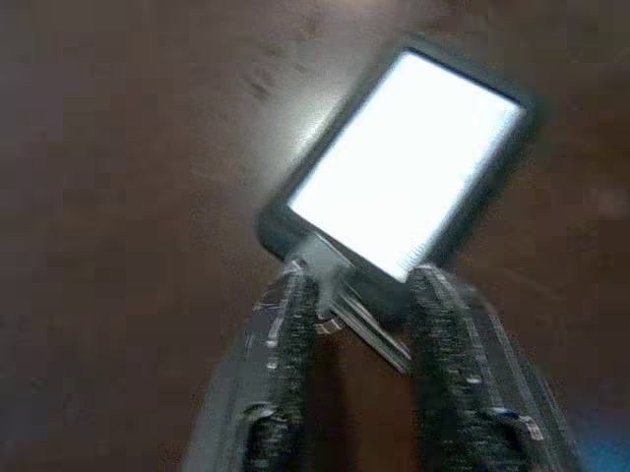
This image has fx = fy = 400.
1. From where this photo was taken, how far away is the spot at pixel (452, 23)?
16.4 cm
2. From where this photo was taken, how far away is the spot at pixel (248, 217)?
15.4 cm
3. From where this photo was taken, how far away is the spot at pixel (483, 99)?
14.9 cm
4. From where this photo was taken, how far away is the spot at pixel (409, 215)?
13.9 cm
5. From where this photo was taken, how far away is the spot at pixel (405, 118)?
15.2 cm
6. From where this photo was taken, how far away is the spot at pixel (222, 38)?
18.2 cm
